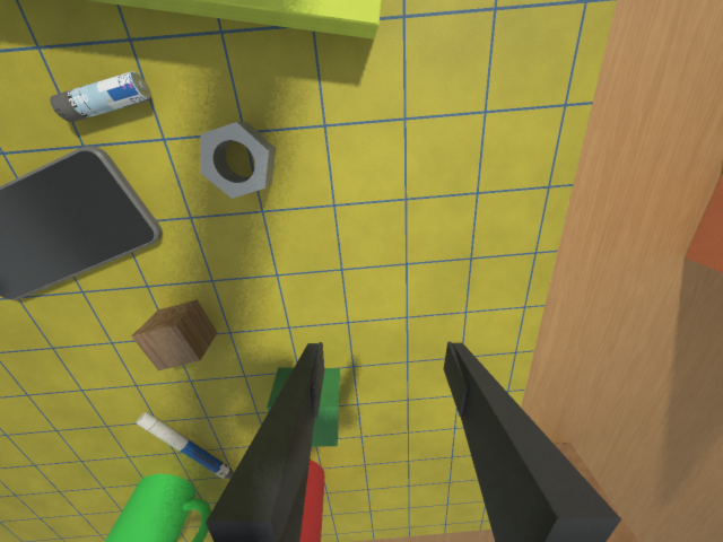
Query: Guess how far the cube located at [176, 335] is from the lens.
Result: 0.216 m
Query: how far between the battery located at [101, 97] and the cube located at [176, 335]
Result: 0.152 m
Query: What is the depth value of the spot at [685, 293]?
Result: 1.269 m
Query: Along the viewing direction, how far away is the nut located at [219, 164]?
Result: 0.187 m
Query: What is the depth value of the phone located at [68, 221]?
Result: 0.203 m
